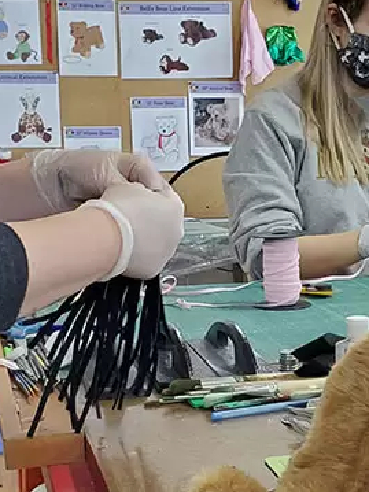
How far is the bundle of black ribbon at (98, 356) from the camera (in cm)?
94.8
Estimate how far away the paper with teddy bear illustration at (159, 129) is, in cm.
326.2
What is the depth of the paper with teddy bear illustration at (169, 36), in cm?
323.2
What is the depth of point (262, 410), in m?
1.104
